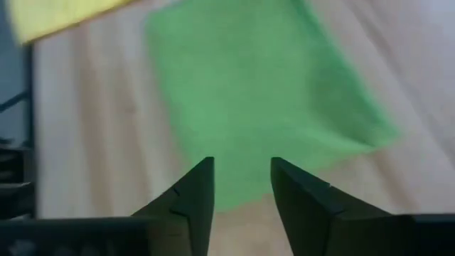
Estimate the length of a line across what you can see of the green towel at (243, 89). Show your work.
Actual size ≈ 15.8 cm
Edges: (170, 121), (336, 50)
Size in pixels = √((336 − 170)² + (121 − 50)²) = 181 px
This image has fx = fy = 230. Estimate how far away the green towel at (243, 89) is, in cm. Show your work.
Depth = focal length × actual size / size in pixels = 230 × 15.8 / 181 = 20.1 cm
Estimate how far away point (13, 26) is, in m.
0.34
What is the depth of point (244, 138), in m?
0.20
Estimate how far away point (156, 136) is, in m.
0.22
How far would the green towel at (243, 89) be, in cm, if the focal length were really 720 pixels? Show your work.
Depth = focal length × actual size / size in pixels = 720 × 15.8 / 181 = 62.9 cm
